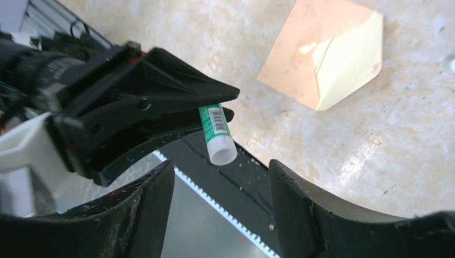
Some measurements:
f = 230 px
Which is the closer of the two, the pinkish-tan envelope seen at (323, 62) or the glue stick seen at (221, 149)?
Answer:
The glue stick.
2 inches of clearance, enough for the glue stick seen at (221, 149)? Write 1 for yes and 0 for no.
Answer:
1
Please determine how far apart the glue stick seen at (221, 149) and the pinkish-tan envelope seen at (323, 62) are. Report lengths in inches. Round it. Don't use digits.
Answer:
Eleven inches.
